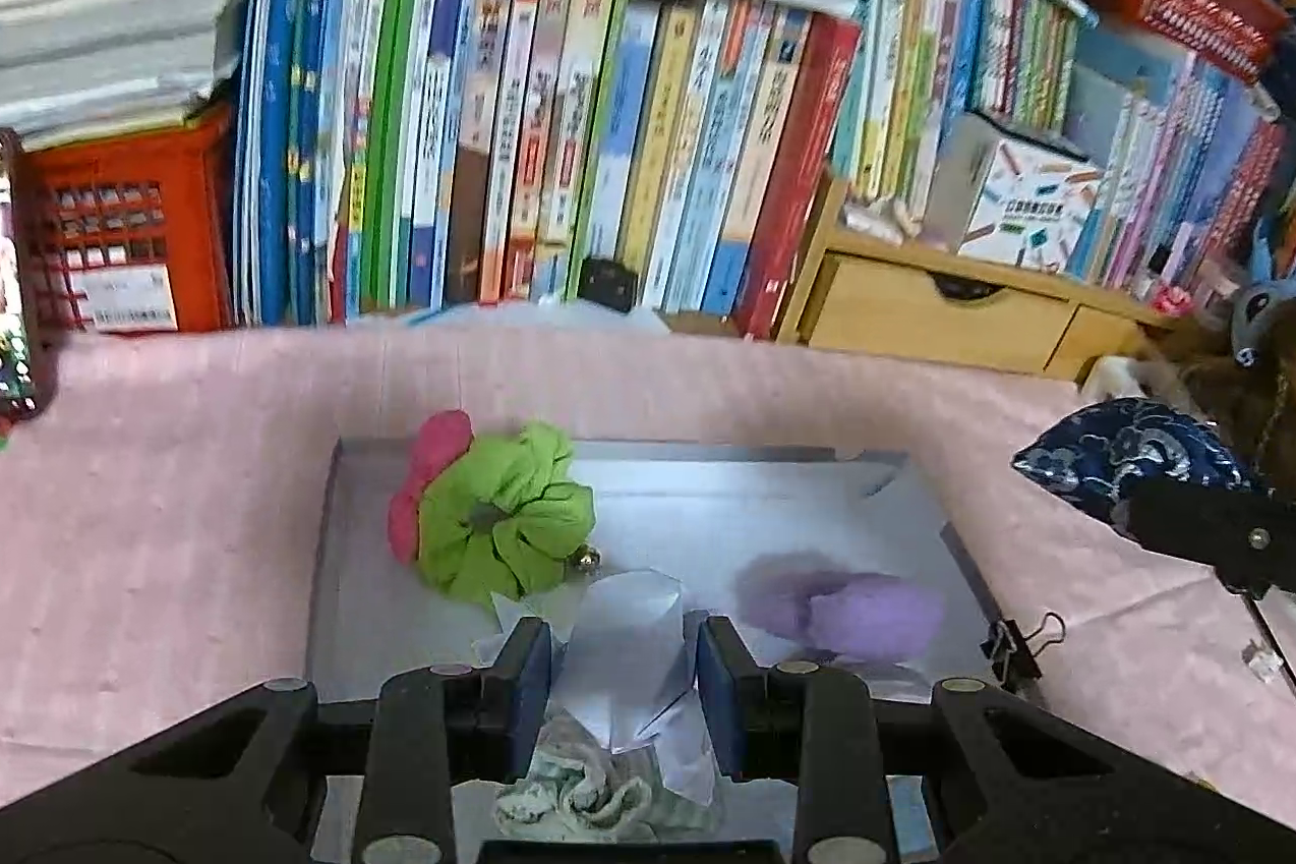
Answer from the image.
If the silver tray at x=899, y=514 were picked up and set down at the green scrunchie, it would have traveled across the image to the left.
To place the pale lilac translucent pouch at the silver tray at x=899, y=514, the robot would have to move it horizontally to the right in the image.
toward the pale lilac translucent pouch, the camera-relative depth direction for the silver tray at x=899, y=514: closer
